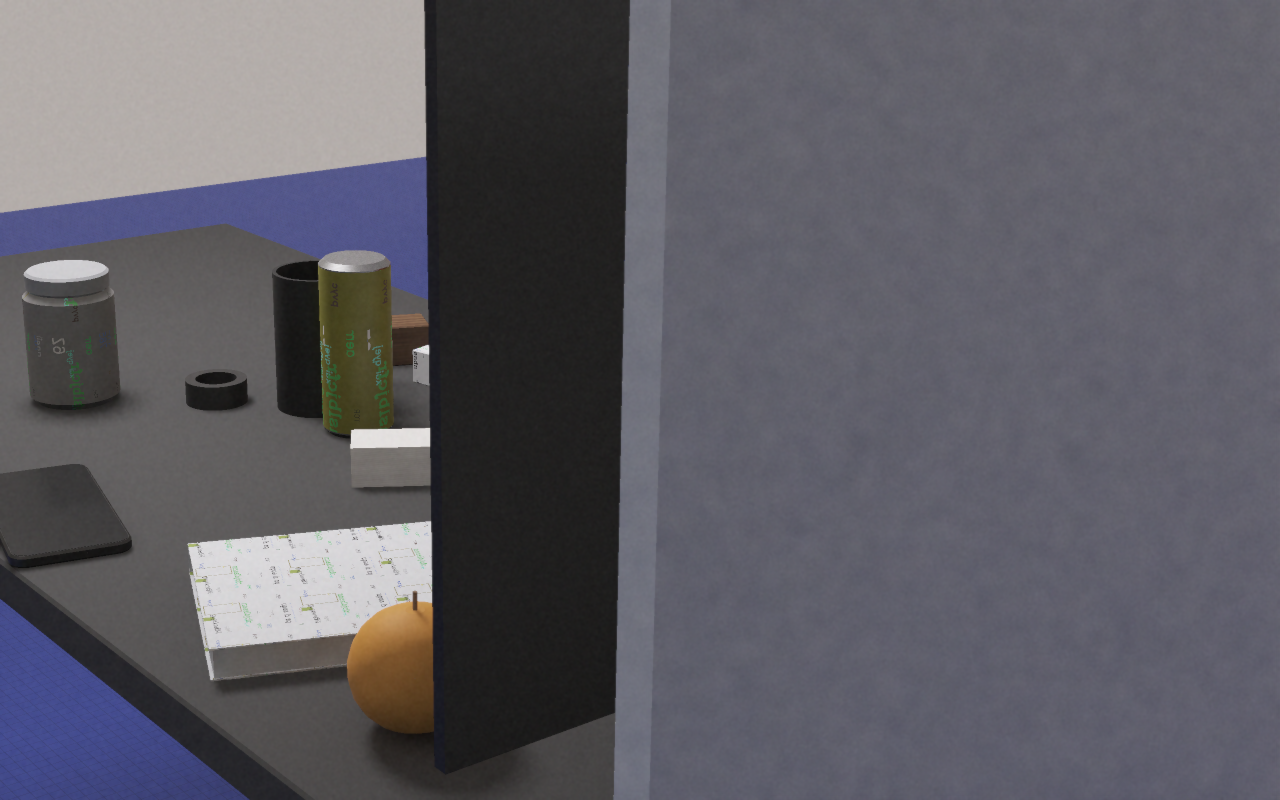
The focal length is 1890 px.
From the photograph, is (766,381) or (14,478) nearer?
(766,381)

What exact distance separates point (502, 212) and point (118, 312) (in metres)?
1.073

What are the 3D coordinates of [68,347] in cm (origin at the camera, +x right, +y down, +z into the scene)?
(-43.6, -4.0, 143.9)

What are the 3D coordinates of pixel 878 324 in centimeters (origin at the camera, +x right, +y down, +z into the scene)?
(8.9, -2.8, 70.5)

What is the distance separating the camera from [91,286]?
1.438 m

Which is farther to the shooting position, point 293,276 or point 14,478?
point 293,276

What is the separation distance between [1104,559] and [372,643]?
0.366 m

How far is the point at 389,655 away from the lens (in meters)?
0.953

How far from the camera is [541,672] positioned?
2.665ft

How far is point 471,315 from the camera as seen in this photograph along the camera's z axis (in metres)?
0.739

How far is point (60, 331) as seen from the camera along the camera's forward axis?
143.5 cm

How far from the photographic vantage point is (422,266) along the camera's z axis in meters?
5.223

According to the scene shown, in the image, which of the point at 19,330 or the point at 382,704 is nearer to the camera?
the point at 382,704

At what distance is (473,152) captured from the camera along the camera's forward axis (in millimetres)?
719

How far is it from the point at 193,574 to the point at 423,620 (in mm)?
260

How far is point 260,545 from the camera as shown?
1.167 m

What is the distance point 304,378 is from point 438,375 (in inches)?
28.76
